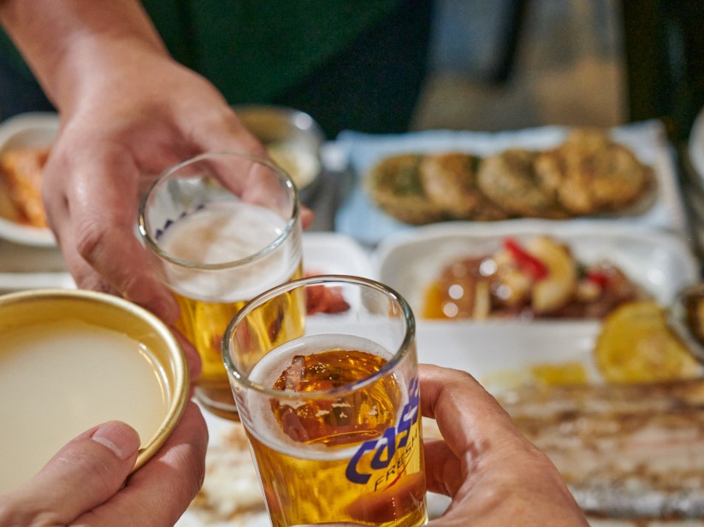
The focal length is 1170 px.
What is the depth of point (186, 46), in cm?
75.5
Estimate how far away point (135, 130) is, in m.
0.550
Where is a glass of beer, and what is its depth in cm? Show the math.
Location: (221, 249)
Edges: (208, 408), (228, 155)
Size in pixels = sqrt((228 - 208)^2 + (408 - 155)^2) = 254 px
Actual size: about 11.4 cm
Depth = focal length * actual size / size in pixels = 1170 * 11.4 / 254 = 52.5 cm
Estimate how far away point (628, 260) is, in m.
0.736
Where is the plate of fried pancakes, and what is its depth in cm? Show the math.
Location: (511, 178)
Edges: (354, 185), (675, 172)
Size in pixels = sqrt((675 - 354)^2 + (185 - 172)^2) = 321 px
Actual size: about 21.5 cm
Depth = focal length * actual size / size in pixels = 1170 * 21.5 / 321 = 78.4 cm
